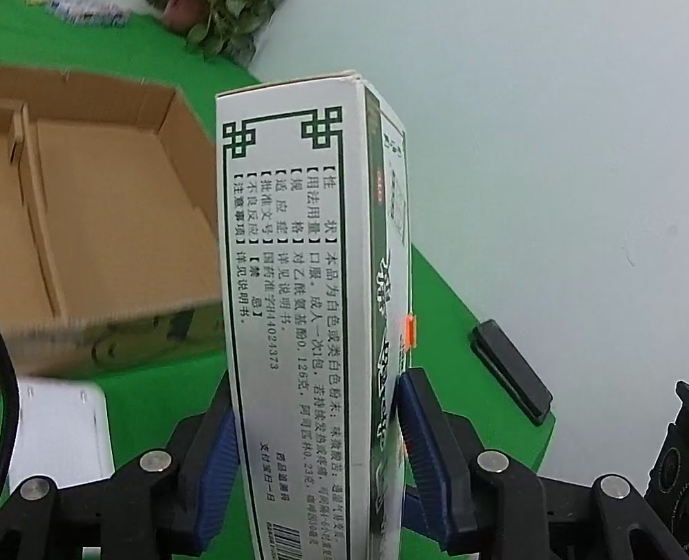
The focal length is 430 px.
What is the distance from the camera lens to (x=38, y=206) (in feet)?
0.824

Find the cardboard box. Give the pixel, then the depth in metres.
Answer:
(104,203), 0.373 metres

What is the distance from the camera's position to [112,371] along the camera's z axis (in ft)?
0.901

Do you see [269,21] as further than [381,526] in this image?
Yes

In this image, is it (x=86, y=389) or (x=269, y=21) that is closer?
(x=86, y=389)

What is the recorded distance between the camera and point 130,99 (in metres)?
0.455

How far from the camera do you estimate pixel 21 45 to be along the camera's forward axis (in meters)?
0.490

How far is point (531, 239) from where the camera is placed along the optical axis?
62.4 centimetres

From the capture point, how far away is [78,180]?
0.369m

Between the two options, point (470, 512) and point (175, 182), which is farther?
point (175, 182)

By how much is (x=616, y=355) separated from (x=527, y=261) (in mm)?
208

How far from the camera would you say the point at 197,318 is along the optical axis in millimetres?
295

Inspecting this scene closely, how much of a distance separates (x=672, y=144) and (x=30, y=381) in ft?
2.538

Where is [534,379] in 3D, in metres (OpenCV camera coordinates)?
(0.297, 0.156, 0.604)

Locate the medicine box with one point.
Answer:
(305, 314)

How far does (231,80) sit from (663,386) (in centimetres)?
103.0

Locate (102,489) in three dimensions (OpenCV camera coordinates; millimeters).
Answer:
(-49, 43, 69)

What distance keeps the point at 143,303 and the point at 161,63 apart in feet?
2.119

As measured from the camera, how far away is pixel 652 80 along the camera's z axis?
1.526 feet
